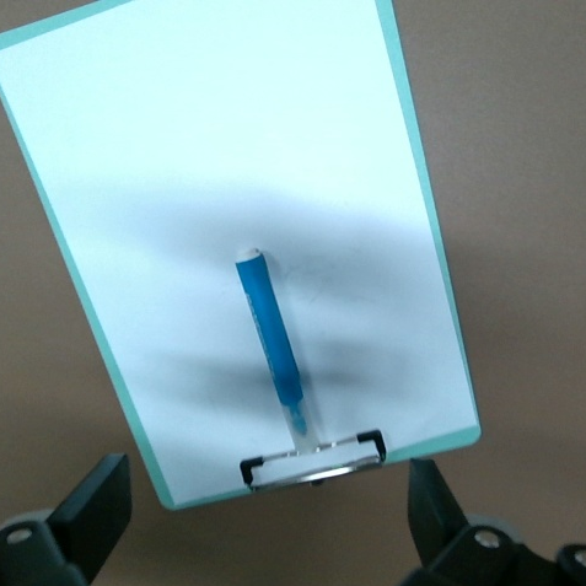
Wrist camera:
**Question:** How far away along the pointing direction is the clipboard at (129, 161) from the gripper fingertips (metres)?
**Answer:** 0.126 metres.

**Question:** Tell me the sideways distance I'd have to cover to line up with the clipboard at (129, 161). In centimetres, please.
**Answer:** Left by 8.9 centimetres.

